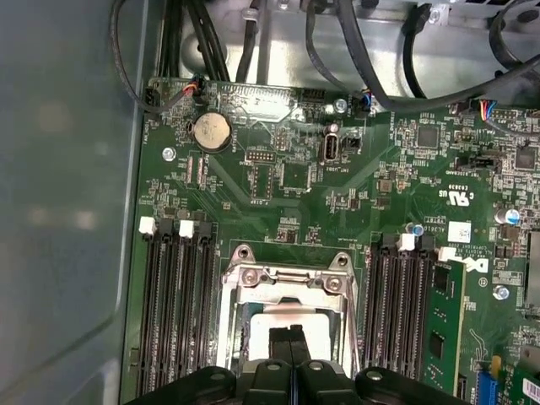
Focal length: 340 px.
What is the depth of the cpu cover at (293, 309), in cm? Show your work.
Actual size ~ 7.5 cm
Edges: (221, 306), (355, 313)
Apparent size = sqrt((355 - 221)**2 + (313 - 306)**2) = 134 px
Distance = focal length * actual size / apparent size = 340 * 7.5 / 134 = 19.0 cm
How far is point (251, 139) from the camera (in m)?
0.190
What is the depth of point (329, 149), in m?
0.179
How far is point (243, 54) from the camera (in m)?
0.204
